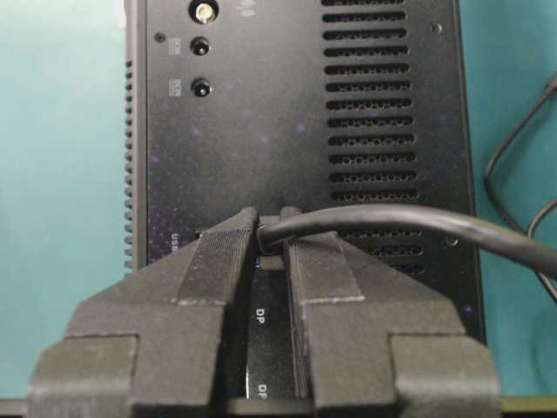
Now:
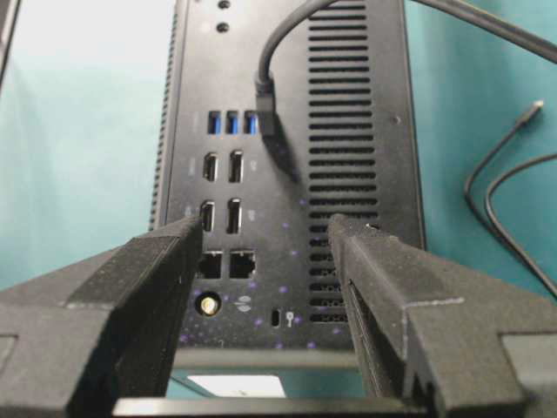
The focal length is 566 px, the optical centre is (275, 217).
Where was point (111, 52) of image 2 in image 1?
out of view
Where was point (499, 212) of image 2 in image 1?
[523, 200]
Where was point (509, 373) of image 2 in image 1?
on the gripper
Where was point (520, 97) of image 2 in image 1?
out of view
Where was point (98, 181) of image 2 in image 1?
[46, 174]
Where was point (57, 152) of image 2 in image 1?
out of view
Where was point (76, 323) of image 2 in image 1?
on the gripper
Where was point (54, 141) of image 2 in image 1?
out of view
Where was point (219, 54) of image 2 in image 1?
[202, 134]
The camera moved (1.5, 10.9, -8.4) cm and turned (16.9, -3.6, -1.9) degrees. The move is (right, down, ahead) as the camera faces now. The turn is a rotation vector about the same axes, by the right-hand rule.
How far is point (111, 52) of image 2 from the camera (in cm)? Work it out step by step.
Same point in image 1: out of view, so can't triangulate
Depth ~ 50.9 cm
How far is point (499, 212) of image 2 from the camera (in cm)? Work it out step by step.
Same point in image 1: (523, 200)
Lens distortion: small
Corrected for the turn = (523, 200) rotated by (-16.9, 3.6, 1.9) degrees = (575, 382)
Parallax in y = 382 - 212 = 170 px
Pixels from centre = 382 - 217 = 165 px
Depth = (focal length * move down - pixels from centre * move ahead) / parallax = (566 * 10.9 - 165 * (-8.4)) / 170 = (6169.4 - (-1386)) / 170 = 7555.4 / 170 = 44.4 cm
